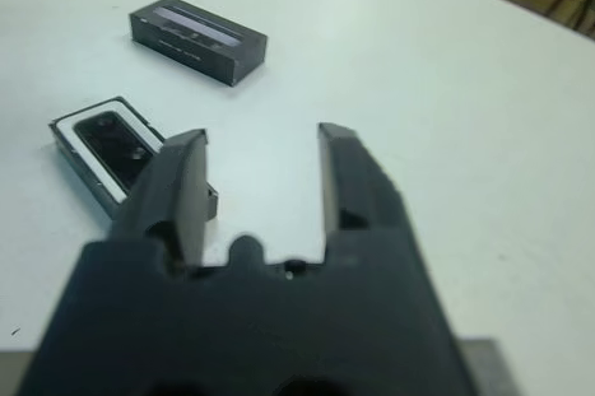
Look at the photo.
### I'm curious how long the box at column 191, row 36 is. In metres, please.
about 0.117 m

